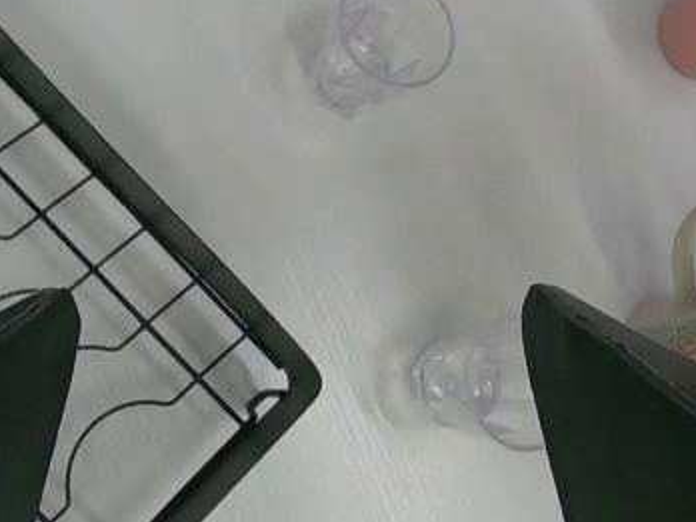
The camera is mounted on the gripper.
**Question:** Which of the surface at <59, 503> and the surface at <211, 51> is the camera farther from?
**Answer:** The surface at <211, 51>

**Question:** How do the surface at <179, 89> and the surface at <51, 87> compare, which is closer to the camera?
**Answer:** The surface at <51, 87>

**Question:** Checking: how far is the surface at <631, 151> from my camera right now? A rough figure will do.
**Answer:** 20 inches

